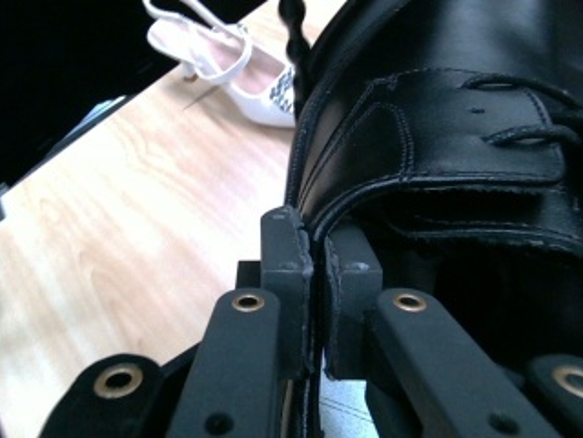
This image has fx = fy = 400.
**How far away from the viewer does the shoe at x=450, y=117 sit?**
About 9.5 centimetres.

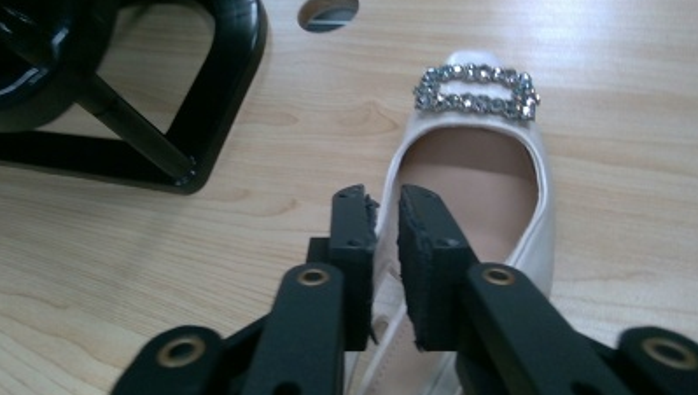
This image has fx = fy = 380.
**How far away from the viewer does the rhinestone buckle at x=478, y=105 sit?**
About 17.5 centimetres.

